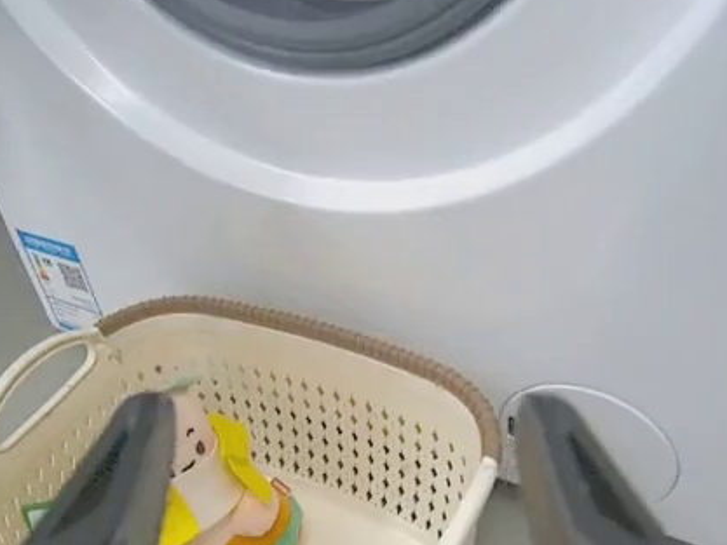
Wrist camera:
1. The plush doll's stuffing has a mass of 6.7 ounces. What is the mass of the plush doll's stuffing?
6.7 ounces
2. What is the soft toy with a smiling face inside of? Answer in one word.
Basket
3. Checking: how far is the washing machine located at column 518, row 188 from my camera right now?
Looks like 0.453 meters.
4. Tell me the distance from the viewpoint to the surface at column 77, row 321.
0.766 meters or so.
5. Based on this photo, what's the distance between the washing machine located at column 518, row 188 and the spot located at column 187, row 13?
Estimated: 0.225 meters.
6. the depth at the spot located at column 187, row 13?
0.522 meters or so.
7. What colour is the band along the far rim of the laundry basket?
The band along the rim is brown.
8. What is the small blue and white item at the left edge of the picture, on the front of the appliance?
A label with a QR code
